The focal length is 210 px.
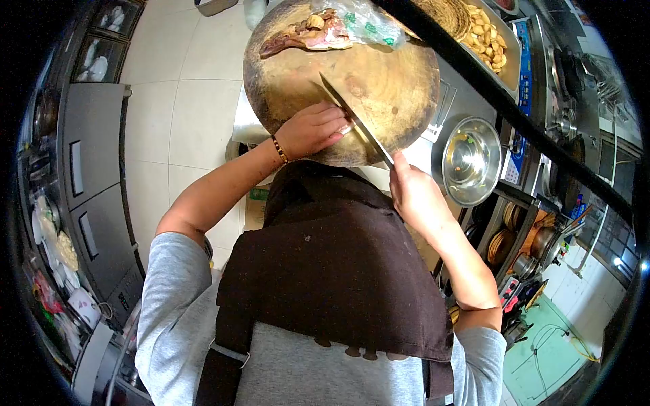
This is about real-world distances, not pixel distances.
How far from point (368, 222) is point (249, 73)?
1.108 feet

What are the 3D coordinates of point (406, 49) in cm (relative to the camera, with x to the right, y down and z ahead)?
(16.2, -33.3, 32.8)

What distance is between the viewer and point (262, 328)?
146mm

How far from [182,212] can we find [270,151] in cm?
17.2

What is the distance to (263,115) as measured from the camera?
1.141ft

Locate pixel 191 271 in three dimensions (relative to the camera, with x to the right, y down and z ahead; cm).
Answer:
(-16.9, 8.0, 20.1)

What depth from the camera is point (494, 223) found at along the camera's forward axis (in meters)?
1.13

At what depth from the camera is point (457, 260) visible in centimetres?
25.2

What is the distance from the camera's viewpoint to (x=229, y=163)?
296mm

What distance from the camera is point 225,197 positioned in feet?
0.98

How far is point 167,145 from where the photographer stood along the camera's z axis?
1019mm

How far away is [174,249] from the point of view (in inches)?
8.03

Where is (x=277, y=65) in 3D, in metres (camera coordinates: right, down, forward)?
(-0.098, -0.259, 0.312)

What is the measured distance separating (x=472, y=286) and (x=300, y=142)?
1.183 ft

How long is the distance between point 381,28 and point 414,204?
1.030ft

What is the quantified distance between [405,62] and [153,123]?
1.48m

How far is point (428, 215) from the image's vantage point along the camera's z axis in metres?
0.25
